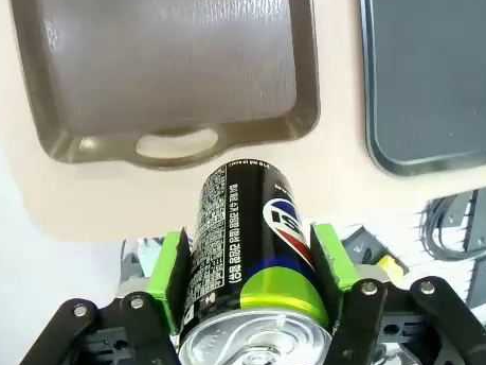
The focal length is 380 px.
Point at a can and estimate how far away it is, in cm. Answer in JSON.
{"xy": [256, 318], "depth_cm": 9.3}
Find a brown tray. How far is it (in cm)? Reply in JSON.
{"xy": [166, 56], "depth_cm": 35.5}
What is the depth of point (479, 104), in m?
0.387
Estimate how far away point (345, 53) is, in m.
0.363
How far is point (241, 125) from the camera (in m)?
0.381
